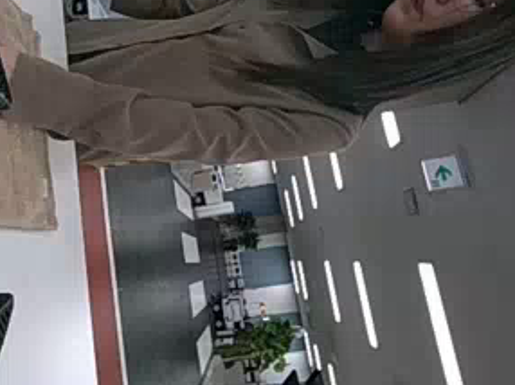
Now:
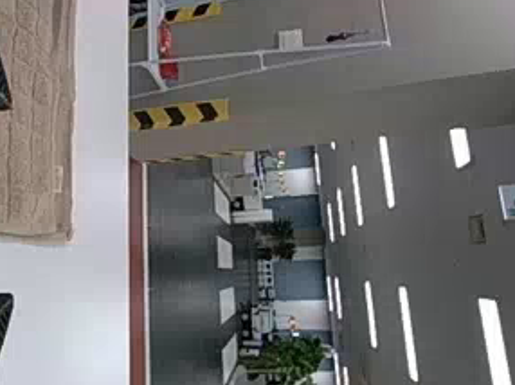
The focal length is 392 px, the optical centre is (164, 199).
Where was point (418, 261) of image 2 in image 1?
[367, 237]
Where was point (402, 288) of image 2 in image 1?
[356, 263]
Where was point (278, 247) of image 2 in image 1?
[243, 237]
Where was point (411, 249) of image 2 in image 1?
[360, 226]
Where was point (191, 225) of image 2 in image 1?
[154, 224]
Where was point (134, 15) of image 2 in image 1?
[77, 26]
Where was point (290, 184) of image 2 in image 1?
[248, 175]
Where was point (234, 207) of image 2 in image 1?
[196, 203]
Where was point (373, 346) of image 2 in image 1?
[337, 321]
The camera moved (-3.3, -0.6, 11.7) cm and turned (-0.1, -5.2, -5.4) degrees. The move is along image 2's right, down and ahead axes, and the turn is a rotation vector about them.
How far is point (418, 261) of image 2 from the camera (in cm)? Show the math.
Match in image 1: (367, 237)
Lens distortion: small
With the camera's turn undone = (367, 237) rotated by (0.1, 5.2, 5.4) degrees = (410, 260)
Disparity in x = 410 − 418 = -8 px, too small to triangulate
Depth by eye ≈ 486.5 cm
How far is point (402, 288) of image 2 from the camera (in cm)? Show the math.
Match in image 1: (356, 263)
Lens distortion: small
With the camera's turn undone = (356, 263) rotated by (0.1, 5.2, 5.4) degrees = (395, 286)
Disparity in x = 395 − 402 = -7 px, too small to triangulate
Depth by eye ≈ 553.2 cm
